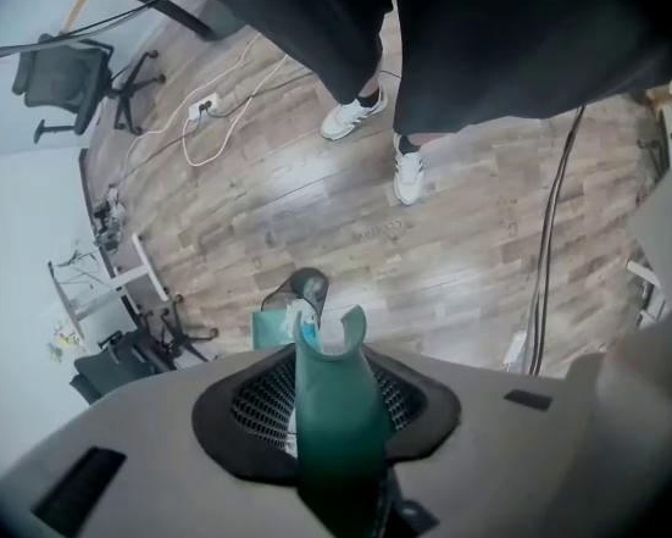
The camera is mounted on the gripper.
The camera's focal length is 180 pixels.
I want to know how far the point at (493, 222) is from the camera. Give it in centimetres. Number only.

64.6

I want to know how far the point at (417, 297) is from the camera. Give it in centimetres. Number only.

83.2

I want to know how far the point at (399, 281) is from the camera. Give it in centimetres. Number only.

81.4

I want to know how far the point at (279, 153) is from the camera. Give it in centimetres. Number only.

66.6

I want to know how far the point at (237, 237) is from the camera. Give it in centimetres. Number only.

85.0

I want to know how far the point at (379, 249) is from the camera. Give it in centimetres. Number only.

77.0

